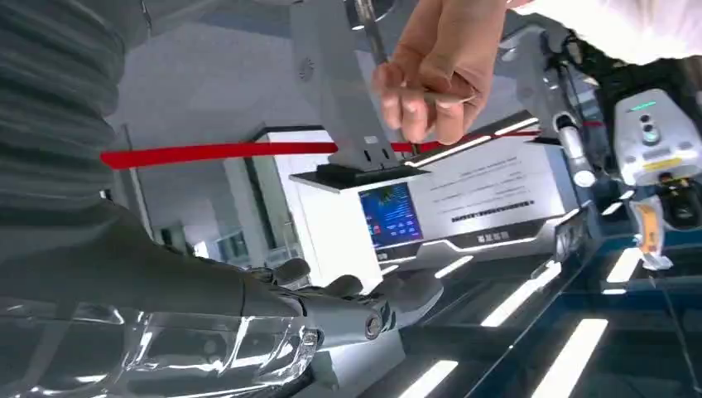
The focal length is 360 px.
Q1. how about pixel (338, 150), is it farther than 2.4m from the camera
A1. No

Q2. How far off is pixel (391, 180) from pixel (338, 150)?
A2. Measured in 3D, the distance from pixel (338, 150) to pixel (391, 180) is 0.25m.

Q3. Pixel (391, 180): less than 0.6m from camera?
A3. No

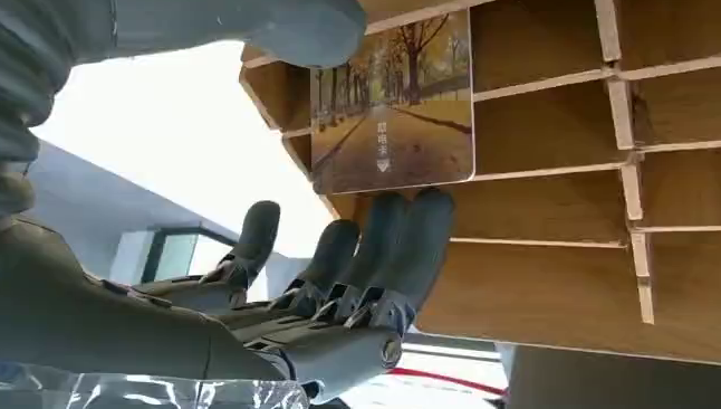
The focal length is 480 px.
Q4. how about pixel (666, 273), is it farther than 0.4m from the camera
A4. No

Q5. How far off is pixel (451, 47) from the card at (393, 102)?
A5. Measured in 3D, the distance from the card at (393, 102) to pixel (451, 47) is 0.02m.

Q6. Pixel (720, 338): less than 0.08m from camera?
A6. No

